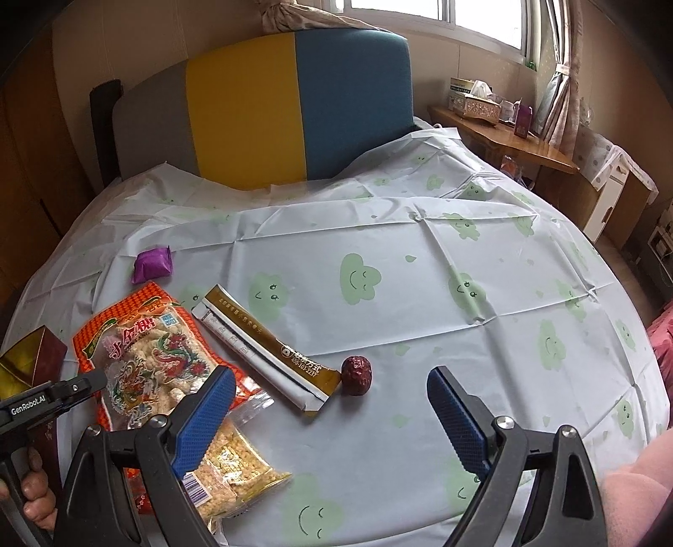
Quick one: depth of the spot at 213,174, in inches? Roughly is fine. 30 in
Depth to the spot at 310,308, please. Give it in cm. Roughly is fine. 26 cm
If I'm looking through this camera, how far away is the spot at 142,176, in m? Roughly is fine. 0.62 m
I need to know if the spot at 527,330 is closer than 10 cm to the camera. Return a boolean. False
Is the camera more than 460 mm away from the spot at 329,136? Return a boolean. True
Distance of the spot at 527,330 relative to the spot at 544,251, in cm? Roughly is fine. 17 cm
